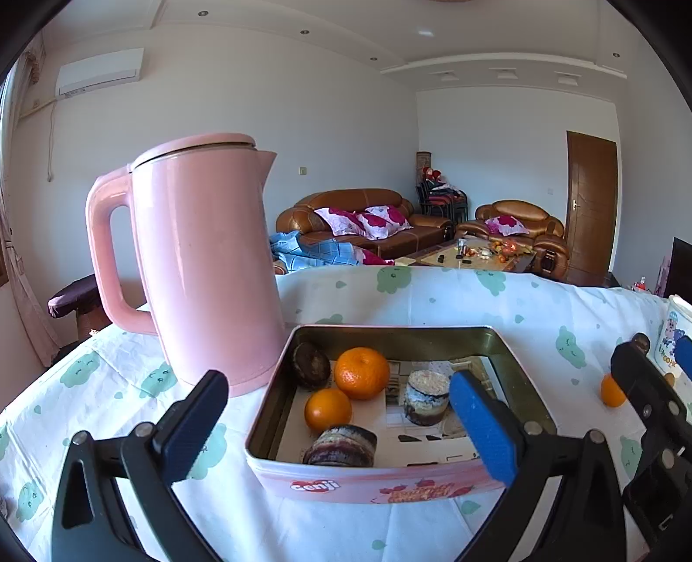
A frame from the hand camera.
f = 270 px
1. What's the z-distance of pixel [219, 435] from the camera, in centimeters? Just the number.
17.1
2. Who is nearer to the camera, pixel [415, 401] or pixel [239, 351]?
pixel [415, 401]
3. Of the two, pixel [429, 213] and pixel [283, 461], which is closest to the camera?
pixel [283, 461]
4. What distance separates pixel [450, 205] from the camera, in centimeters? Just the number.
362.5
